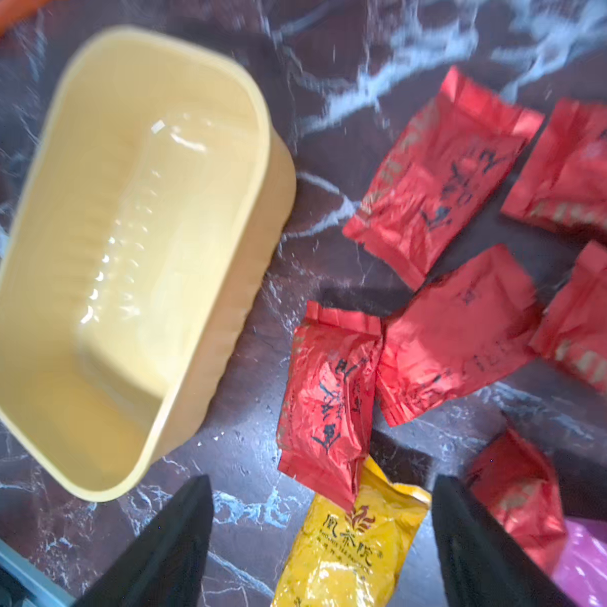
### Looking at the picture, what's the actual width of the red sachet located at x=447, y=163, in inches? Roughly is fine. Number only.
2

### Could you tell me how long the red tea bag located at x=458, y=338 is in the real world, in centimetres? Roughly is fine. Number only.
9

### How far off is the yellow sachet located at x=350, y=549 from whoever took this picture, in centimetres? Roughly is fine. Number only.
18

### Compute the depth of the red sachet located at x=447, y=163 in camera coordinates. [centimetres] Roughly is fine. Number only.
17

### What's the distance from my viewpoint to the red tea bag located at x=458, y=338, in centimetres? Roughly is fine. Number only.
17

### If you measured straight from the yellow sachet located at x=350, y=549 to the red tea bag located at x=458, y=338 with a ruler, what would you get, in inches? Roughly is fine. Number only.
5

